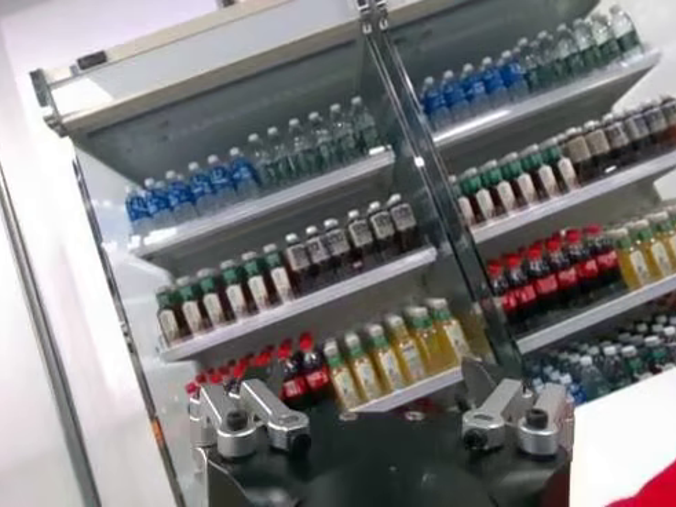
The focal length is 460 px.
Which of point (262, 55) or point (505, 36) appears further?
point (505, 36)

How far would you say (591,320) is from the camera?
4.389ft

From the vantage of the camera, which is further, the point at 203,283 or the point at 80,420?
the point at 80,420

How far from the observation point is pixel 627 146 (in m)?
1.47

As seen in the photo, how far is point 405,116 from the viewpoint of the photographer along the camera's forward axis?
1315 millimetres

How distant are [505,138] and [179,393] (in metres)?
1.39

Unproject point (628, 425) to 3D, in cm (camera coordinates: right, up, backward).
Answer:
(30.6, -18.0, -46.6)

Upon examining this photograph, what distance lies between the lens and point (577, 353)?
1472 millimetres

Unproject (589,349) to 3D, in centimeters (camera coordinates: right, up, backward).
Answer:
(80.6, -30.5, -142.6)

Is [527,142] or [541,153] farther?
[527,142]

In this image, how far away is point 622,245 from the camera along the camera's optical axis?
55.13 inches

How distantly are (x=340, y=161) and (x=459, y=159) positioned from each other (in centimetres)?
46.2

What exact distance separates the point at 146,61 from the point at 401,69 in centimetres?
73.9

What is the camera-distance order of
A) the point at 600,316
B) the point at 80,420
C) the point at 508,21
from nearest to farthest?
the point at 600,316, the point at 508,21, the point at 80,420

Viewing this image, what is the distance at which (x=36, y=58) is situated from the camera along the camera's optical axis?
2126 millimetres

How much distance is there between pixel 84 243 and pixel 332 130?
50.36 inches

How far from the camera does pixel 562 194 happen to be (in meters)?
1.43

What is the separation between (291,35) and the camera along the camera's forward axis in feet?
4.45

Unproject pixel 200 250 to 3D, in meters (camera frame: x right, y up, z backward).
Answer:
(-0.471, 0.011, -1.565)

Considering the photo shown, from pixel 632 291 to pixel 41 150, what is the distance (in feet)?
7.93

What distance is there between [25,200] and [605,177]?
7.631 ft

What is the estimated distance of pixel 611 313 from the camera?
1.35 m

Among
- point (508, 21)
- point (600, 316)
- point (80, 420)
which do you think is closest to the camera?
point (600, 316)
